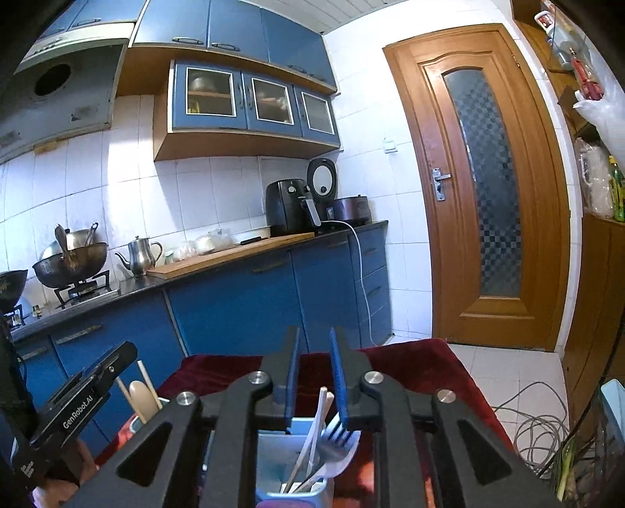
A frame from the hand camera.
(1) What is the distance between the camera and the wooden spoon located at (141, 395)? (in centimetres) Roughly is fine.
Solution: 18
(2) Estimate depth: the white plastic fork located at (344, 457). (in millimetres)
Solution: 134
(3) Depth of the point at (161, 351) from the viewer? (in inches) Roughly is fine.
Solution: 21
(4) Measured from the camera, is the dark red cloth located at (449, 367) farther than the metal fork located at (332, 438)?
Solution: Yes.
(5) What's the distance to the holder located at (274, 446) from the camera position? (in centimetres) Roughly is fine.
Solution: 18
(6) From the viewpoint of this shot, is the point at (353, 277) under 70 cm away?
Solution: No.
